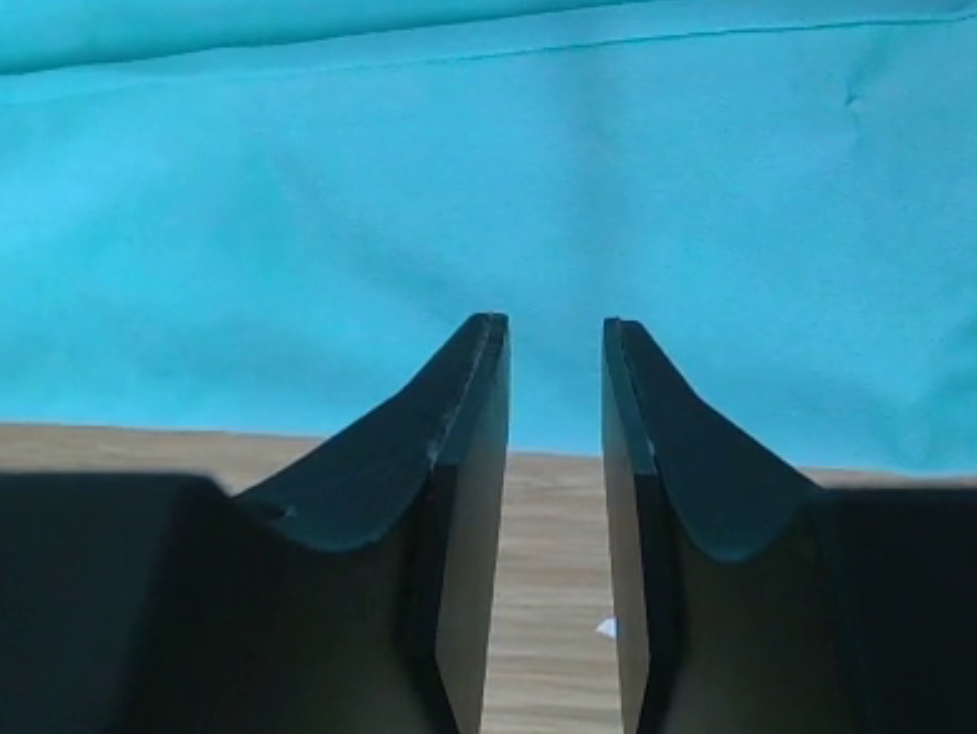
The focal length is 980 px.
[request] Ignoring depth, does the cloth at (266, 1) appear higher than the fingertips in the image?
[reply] yes
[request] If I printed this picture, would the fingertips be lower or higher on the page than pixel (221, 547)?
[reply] higher
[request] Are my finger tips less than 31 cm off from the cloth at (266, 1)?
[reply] yes
